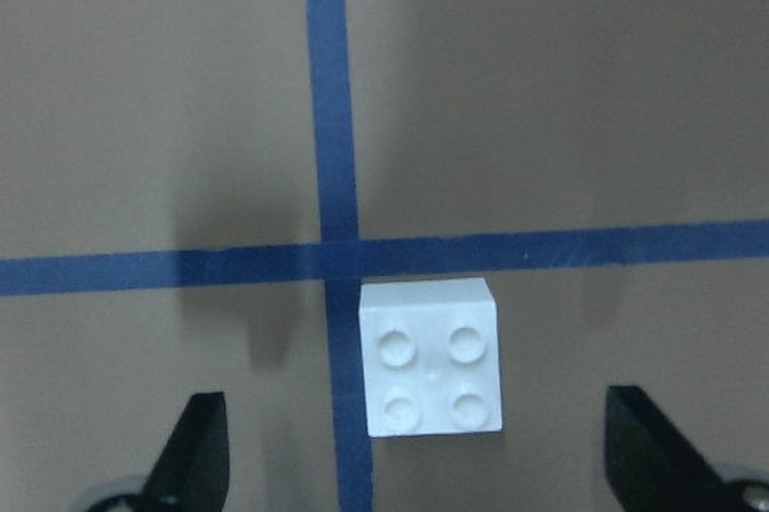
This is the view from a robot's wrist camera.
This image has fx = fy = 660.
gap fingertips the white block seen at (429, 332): 2.2 cm
